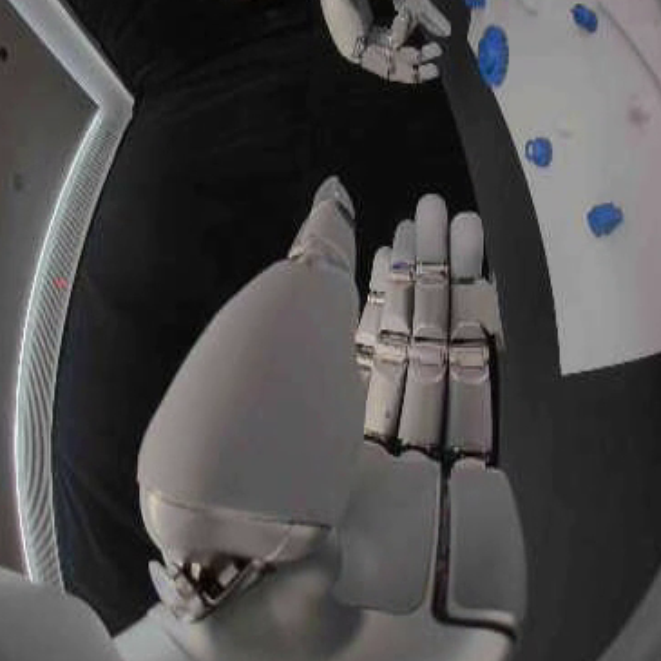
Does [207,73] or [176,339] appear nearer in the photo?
[176,339]

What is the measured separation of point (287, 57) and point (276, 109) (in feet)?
1.055

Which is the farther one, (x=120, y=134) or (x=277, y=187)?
(x=120, y=134)

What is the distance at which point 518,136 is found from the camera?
177 mm

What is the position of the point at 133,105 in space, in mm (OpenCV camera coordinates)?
(-1410, -1256, 1095)

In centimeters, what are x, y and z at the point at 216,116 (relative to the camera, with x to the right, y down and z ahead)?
(-50.1, -75.2, 85.0)

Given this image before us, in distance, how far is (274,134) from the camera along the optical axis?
2.421 feet

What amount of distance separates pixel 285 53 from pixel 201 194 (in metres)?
0.687

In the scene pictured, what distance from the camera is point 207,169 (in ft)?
2.591

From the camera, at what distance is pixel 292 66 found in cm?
79.5

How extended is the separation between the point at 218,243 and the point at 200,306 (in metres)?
0.171

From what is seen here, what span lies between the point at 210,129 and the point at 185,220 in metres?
0.385

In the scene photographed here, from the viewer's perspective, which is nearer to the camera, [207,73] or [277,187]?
[277,187]

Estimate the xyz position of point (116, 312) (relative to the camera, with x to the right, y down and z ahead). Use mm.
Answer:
(-844, -32, 755)

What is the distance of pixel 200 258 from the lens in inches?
28.08

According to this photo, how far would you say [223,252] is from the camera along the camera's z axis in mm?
696

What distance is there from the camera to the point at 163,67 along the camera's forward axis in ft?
3.499

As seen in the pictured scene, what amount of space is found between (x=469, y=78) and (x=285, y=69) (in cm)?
90.6

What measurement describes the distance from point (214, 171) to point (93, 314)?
0.757 meters

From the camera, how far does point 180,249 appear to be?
74.1cm

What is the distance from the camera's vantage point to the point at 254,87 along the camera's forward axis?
829 millimetres
